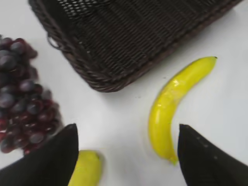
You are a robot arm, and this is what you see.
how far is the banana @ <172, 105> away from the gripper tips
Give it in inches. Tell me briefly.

Looks like 8 inches.

